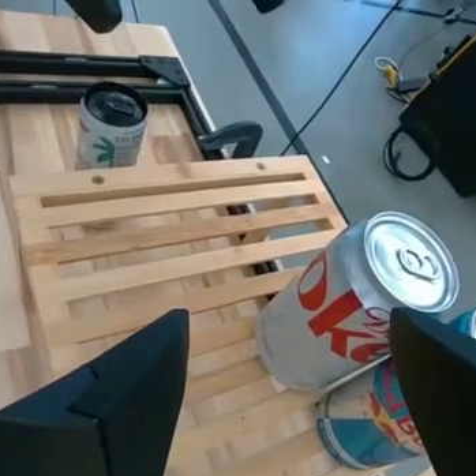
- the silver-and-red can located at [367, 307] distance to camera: 201 millimetres
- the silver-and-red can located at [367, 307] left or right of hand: right
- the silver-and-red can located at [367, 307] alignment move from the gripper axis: right 41 millimetres / down 40 millimetres
